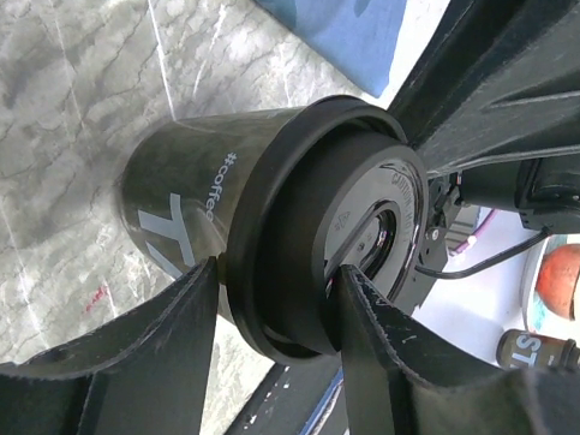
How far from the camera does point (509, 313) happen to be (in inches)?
28.49

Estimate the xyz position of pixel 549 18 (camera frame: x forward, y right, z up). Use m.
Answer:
(0.132, 0.074, 0.057)

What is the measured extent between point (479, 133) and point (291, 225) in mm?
79

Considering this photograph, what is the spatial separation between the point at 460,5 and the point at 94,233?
0.164 m

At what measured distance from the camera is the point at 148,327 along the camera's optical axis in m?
0.092

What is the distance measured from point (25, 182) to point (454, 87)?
16.2cm

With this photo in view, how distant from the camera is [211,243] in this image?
0.478 ft

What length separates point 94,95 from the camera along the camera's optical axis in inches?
7.17

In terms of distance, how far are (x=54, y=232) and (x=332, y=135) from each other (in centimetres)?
11.5

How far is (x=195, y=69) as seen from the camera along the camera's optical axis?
21.4 centimetres

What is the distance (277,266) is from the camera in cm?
12.8

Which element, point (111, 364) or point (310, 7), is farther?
point (310, 7)

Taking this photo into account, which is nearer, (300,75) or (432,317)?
(300,75)

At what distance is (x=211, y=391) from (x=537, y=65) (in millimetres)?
223

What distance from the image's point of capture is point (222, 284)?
0.142m

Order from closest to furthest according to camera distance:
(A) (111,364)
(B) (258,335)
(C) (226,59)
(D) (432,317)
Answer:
(A) (111,364) < (B) (258,335) < (C) (226,59) < (D) (432,317)

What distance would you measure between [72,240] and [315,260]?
0.369 feet

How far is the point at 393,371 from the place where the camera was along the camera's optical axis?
67 millimetres

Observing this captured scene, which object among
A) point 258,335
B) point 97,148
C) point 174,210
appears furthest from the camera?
point 97,148

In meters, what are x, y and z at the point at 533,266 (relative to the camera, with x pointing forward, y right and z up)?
(0.715, 0.376, -0.075)

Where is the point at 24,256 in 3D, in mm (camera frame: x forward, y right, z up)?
(174, -98, -14)

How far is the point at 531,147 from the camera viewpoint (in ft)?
0.543

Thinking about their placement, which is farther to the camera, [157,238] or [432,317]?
[432,317]
